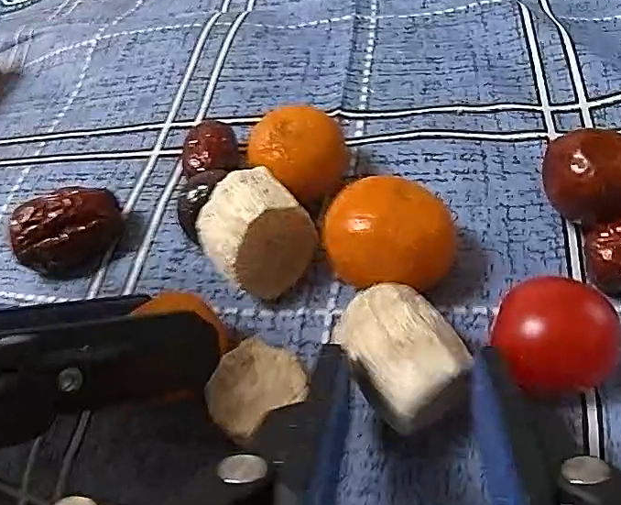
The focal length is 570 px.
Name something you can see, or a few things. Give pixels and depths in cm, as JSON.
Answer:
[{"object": "cherry tomato", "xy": [556, 335], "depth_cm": 11.7}]

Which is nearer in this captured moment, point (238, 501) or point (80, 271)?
point (238, 501)

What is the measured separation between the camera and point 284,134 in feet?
0.572

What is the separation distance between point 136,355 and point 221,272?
69 mm

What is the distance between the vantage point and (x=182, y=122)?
0.233 meters

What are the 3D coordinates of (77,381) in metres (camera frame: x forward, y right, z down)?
(0.103, -0.047, 0.026)

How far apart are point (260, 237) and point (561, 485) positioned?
0.103 m

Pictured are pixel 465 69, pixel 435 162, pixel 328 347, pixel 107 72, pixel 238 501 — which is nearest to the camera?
pixel 238 501

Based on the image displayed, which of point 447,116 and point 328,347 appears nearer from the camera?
point 328,347

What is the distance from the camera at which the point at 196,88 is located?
24.5cm

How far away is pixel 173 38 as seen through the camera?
0.277m

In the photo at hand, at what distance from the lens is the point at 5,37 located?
35.2 cm

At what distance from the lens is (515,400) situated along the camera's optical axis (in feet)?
0.314

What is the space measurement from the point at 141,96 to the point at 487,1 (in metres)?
0.169

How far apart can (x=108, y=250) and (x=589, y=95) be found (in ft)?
0.619

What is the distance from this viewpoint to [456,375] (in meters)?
0.115

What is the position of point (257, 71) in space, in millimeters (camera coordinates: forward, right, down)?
(242, -25, -80)

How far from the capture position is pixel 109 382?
10.8 cm
